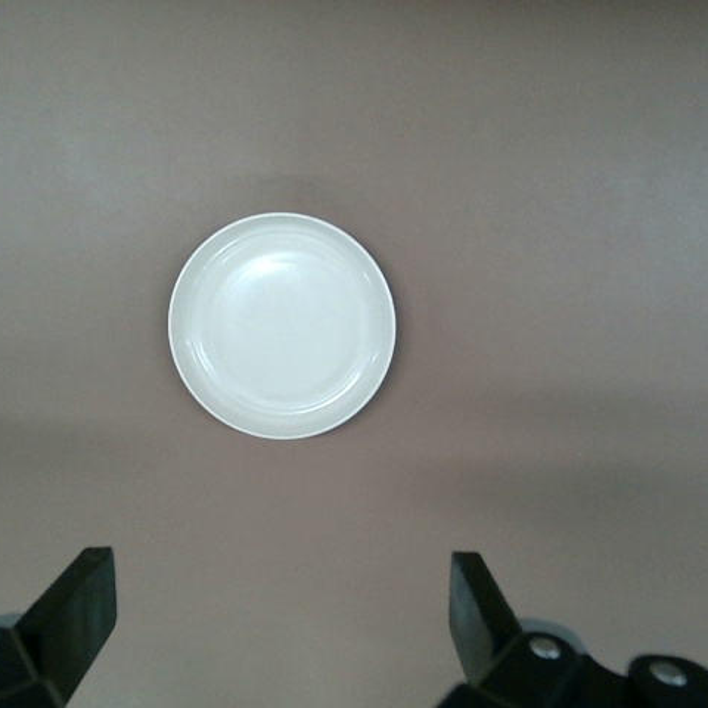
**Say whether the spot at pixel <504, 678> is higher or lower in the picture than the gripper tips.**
lower

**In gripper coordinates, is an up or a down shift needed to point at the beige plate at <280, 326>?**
up

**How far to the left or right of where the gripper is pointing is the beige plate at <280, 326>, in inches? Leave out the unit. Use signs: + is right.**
-1

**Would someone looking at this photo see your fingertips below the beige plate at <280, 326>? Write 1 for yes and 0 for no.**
1

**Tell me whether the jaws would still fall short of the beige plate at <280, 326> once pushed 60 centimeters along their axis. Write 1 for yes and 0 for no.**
0

